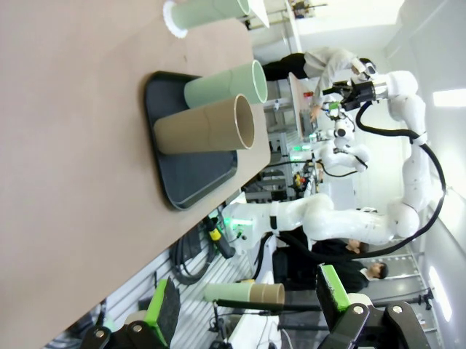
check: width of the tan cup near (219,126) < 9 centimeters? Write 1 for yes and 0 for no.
1
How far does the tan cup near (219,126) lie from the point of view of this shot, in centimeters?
The camera is 37.5 centimeters from the tan cup near (219,126).
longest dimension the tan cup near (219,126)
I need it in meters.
Roughly 0.165 meters at its longest.
